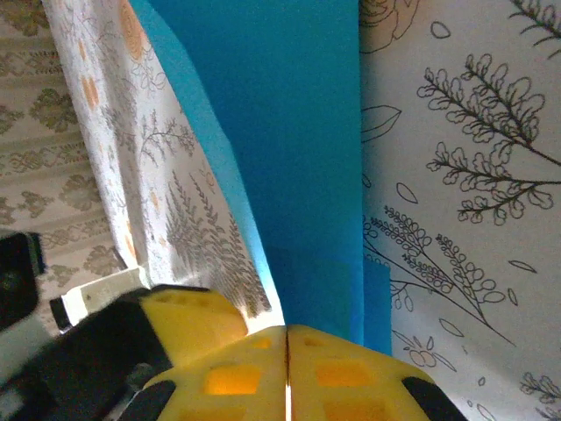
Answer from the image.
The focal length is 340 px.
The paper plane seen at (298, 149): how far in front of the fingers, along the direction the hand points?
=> 0.014 meters forward.
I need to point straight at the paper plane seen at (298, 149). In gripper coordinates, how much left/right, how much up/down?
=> 0.003 meters right, 0.049 meters up.
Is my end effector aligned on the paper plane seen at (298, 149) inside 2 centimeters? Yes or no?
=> no
